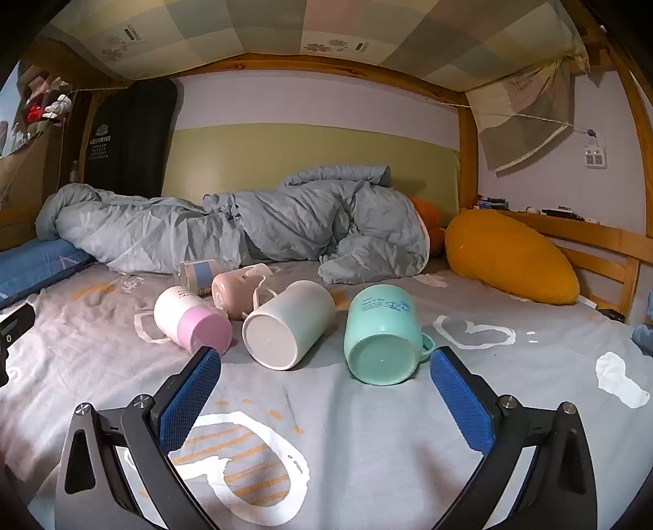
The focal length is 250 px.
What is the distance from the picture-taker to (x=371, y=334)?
230 mm

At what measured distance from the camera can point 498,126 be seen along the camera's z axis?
79.3 cm

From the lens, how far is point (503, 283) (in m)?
0.566

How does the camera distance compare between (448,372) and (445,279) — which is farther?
(445,279)

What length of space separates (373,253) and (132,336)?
59.0 centimetres

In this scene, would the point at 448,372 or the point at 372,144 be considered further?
the point at 372,144

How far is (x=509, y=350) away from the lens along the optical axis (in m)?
0.274

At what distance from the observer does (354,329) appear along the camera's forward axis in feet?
0.834

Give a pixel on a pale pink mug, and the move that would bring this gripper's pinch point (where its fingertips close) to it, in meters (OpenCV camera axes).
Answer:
[237,292], offset (-0.137, -0.010, 0.238)

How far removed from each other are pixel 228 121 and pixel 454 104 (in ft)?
3.758

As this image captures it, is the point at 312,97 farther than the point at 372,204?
Yes

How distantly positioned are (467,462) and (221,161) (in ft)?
3.880

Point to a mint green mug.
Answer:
(382, 336)

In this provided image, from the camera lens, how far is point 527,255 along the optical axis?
505mm

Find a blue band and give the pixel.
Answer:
(200, 275)

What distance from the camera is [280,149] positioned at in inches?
38.69

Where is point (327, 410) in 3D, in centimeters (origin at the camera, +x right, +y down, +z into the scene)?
(0.1, 12.3, 20.4)

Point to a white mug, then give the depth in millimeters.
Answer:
[288, 326], 252 millimeters

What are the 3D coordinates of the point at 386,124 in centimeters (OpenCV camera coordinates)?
(28.8, -72.4, 102.6)

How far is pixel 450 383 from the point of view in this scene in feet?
0.280

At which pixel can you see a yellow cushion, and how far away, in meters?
(510,257), 0.546 meters

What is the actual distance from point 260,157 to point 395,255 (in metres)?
0.713

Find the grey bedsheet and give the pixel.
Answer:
(367, 428)
